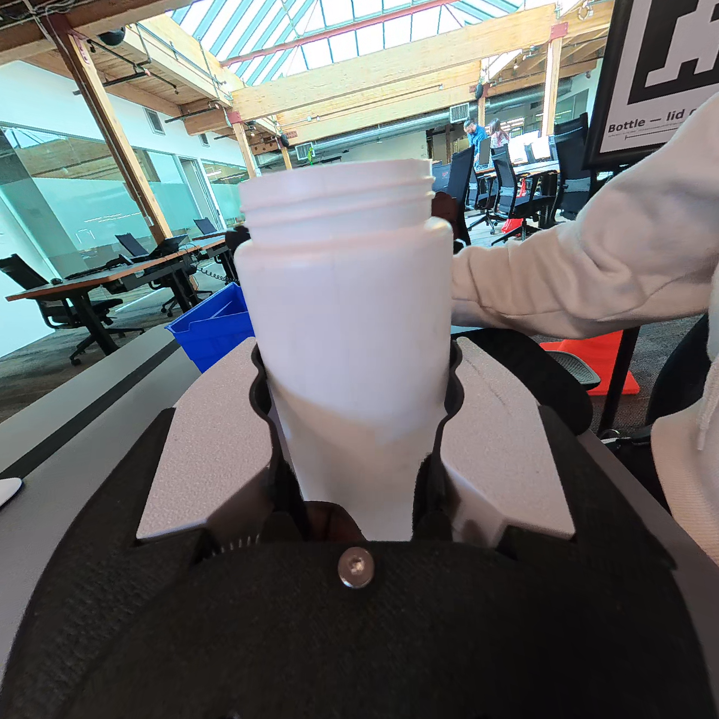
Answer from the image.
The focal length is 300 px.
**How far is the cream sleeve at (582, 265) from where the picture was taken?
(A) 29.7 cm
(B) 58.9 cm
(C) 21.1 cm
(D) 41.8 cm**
(A)

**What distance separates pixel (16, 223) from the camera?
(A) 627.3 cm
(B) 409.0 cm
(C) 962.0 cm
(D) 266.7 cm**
(B)

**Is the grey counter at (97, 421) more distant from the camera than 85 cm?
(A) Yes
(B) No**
(B)

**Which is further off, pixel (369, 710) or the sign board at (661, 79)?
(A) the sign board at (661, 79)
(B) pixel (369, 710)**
(A)

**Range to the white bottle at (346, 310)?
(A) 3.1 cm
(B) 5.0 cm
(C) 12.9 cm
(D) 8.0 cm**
(D)

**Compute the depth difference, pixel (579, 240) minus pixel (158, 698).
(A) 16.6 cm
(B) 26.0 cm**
(B)

